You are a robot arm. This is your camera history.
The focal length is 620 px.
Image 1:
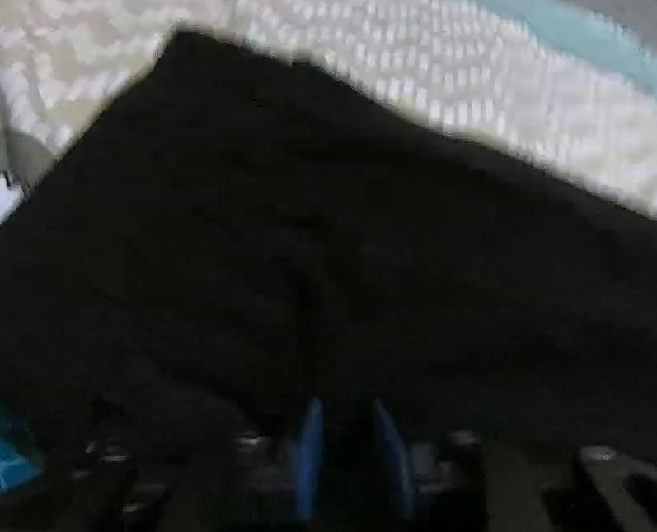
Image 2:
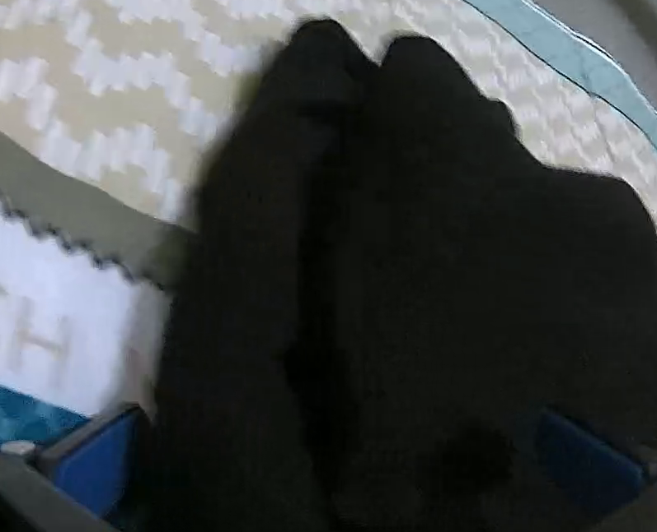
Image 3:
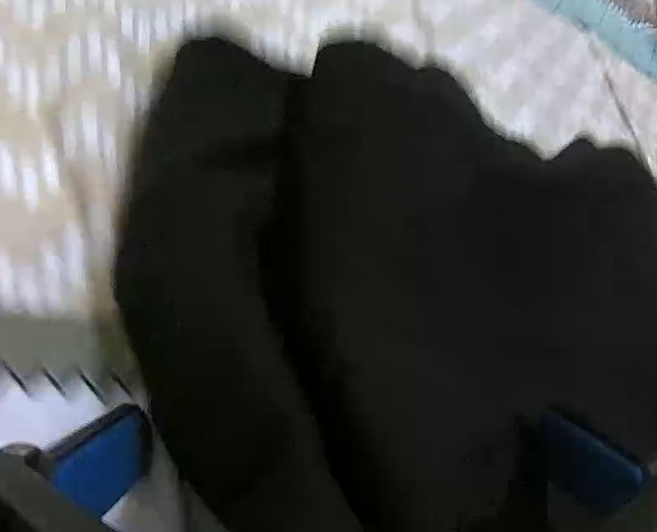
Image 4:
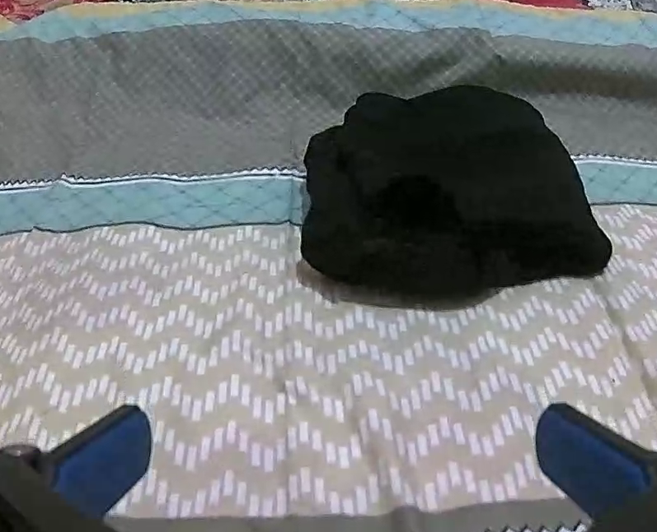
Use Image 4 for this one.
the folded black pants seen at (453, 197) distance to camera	396 millimetres
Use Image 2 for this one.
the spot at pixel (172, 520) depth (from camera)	116 millimetres
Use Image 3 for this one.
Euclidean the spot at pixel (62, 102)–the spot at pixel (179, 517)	115 millimetres
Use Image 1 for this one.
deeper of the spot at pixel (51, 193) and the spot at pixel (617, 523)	the spot at pixel (51, 193)
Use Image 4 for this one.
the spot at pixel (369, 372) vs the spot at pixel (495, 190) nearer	the spot at pixel (369, 372)
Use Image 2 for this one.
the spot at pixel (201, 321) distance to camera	138 millimetres
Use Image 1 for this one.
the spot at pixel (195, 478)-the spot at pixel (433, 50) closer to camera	the spot at pixel (195, 478)
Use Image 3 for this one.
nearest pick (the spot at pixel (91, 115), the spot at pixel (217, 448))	the spot at pixel (217, 448)
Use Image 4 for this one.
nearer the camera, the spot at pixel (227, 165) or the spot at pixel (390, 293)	the spot at pixel (390, 293)
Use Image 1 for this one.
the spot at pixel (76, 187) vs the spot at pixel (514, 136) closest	the spot at pixel (76, 187)
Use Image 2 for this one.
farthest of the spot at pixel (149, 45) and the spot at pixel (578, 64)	the spot at pixel (578, 64)
